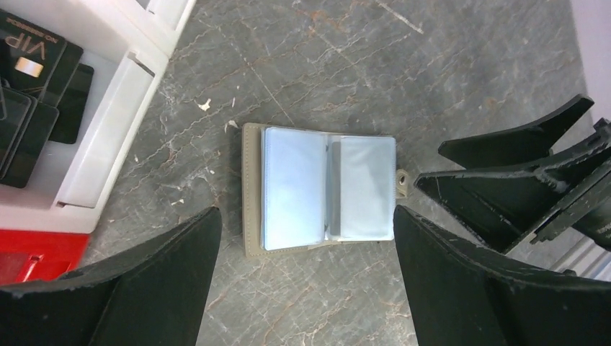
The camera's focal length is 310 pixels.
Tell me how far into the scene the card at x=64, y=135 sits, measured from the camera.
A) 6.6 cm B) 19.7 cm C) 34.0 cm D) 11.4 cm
B
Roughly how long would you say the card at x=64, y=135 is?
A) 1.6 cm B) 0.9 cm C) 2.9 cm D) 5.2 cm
D
